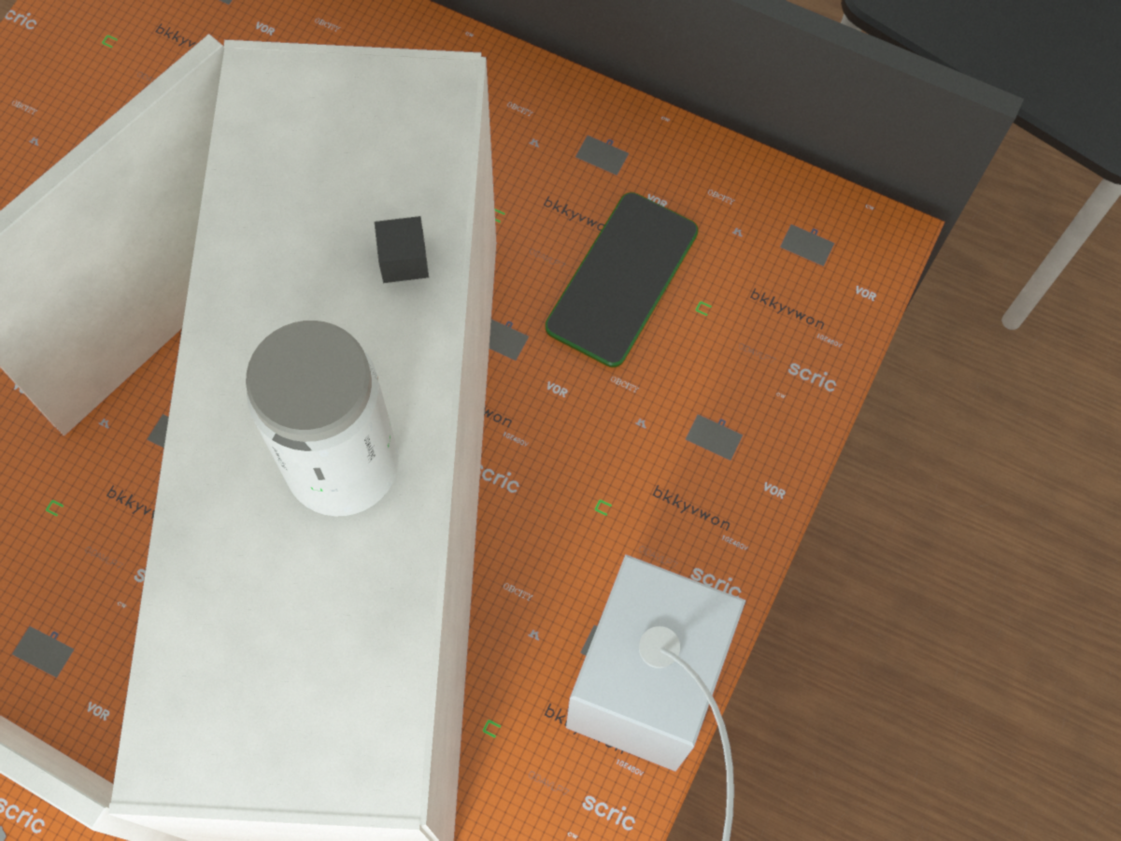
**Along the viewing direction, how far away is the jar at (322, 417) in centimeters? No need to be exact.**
76

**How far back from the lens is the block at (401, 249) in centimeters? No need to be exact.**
92

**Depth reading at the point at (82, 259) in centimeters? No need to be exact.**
105

